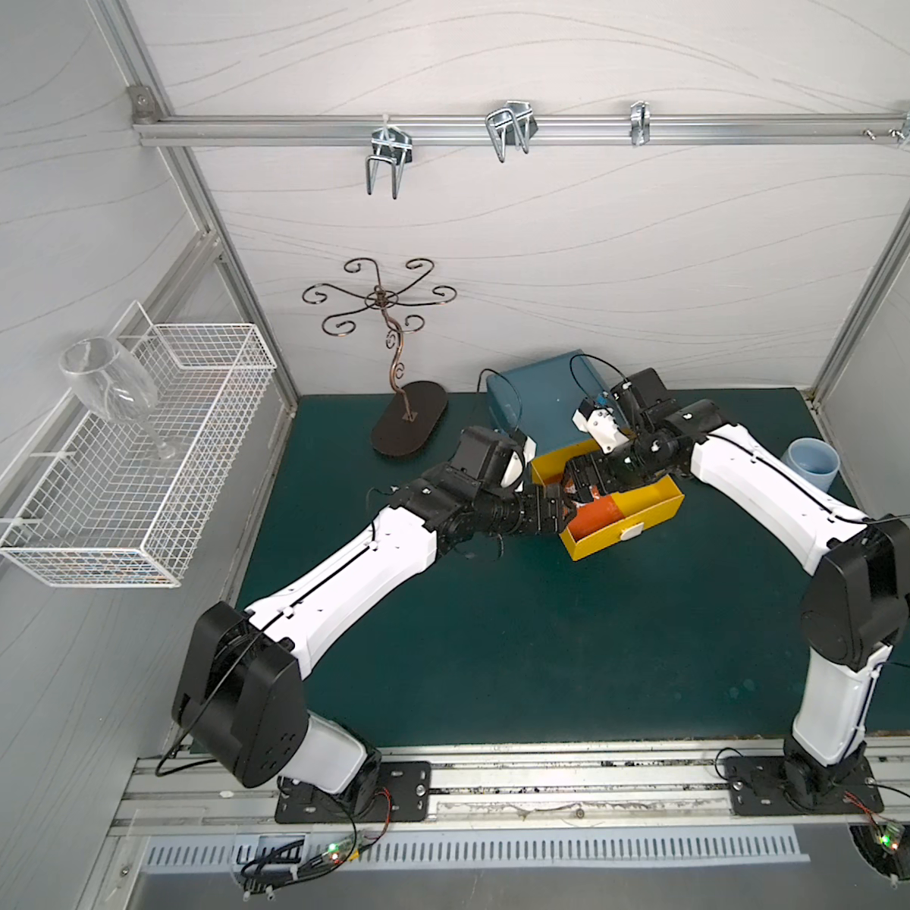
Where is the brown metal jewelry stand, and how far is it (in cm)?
(412, 411), 117.0 cm
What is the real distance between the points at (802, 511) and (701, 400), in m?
0.186
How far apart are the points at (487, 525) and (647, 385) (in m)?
0.267
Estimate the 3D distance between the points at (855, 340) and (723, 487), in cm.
73.4
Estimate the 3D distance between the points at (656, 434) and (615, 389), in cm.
10.6
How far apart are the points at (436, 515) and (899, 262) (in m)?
0.951
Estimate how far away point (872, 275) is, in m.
1.041
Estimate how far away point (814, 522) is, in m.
0.528
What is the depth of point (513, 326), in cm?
113.3
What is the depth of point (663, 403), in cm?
69.8
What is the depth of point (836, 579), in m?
0.477
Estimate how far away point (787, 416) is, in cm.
120.9
